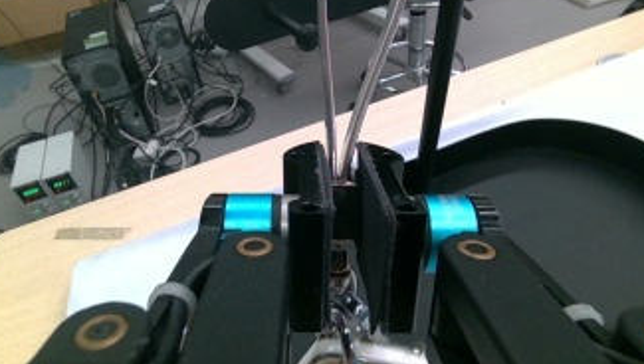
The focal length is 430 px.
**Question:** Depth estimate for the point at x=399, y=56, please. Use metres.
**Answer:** ~1.540m

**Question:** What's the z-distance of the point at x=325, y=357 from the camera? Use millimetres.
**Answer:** ~94mm

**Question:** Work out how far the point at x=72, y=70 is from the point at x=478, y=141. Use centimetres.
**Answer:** ~128.0cm

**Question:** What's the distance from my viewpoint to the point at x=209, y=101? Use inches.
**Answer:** ~64.1in

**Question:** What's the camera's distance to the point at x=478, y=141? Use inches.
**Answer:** ~13.2in

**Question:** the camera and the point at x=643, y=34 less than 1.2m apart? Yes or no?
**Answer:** yes

